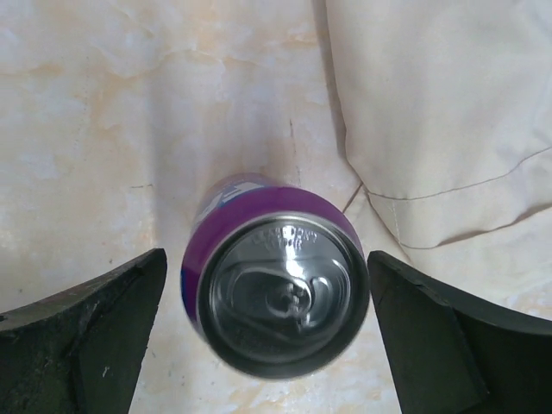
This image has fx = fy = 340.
range the purple can @ (274, 284) to the cream cloth @ (445, 85): 14.5 cm.
width across the purple can: 6.2 cm.
farther target (the purple can, the cream cloth): The cream cloth.
